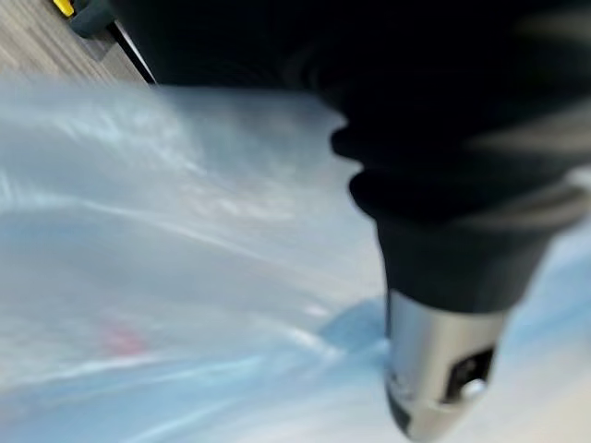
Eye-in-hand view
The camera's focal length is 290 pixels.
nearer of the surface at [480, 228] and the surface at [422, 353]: surface at [480, 228]
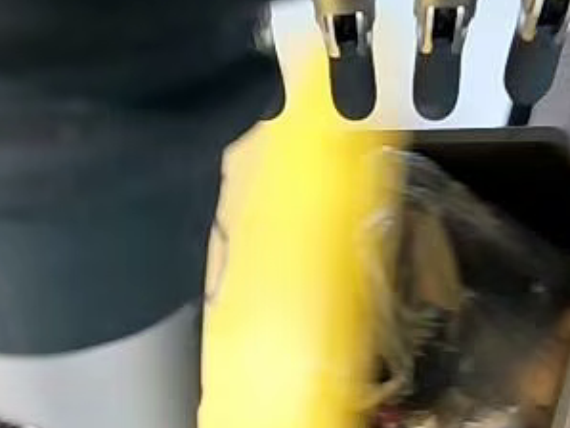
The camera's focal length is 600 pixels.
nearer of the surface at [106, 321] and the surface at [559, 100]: surface at [106, 321]
